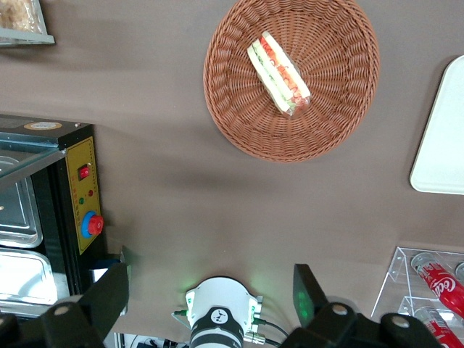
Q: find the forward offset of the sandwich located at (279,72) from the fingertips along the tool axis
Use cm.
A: 30.7 centimetres from the fingertips.
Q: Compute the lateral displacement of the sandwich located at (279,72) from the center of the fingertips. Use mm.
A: Around 85 millimetres to the right.
